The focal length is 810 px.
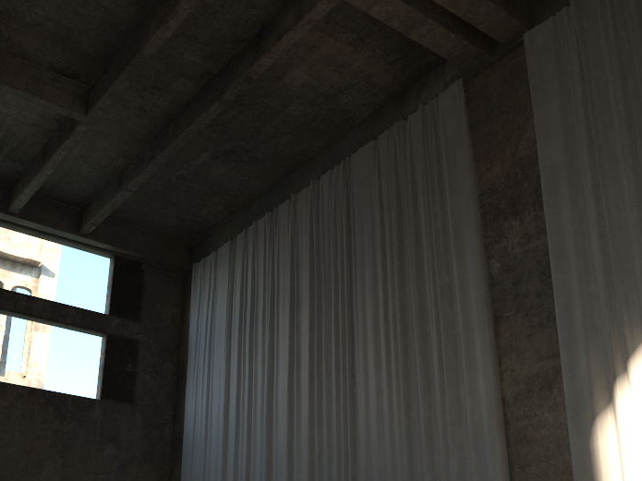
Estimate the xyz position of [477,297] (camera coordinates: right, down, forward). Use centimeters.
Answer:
(199, 73, 1034)

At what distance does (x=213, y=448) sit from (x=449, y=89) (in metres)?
7.45

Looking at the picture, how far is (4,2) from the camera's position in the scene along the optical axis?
37.5 feet

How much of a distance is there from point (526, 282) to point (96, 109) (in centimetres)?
700

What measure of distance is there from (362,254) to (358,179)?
1343 millimetres

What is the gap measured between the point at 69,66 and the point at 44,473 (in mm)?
7102

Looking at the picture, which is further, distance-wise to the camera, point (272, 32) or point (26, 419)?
point (26, 419)

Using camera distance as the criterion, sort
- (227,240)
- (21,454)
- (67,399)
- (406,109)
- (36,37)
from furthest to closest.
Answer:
(227,240)
(67,399)
(21,454)
(406,109)
(36,37)

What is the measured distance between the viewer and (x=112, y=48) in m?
12.3

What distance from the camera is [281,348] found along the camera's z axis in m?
13.6

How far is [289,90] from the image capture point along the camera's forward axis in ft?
43.3

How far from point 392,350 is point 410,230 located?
1.75 meters

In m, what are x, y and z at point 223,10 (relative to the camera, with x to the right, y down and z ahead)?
(-1.36, -3.17, 11.62)

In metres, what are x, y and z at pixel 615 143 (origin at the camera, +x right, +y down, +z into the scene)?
(3.33, -1.08, 9.40)

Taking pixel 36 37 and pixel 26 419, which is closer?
pixel 36 37

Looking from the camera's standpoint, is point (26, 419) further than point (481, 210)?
Yes

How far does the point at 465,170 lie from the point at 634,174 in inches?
106

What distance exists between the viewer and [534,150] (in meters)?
10.6

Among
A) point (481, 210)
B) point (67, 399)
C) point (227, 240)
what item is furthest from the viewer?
point (227, 240)

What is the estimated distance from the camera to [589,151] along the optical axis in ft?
31.4

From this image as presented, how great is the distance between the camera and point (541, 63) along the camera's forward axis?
10.7 m

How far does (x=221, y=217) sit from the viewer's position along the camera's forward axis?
55.0 ft

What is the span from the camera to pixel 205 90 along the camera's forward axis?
13.0 m
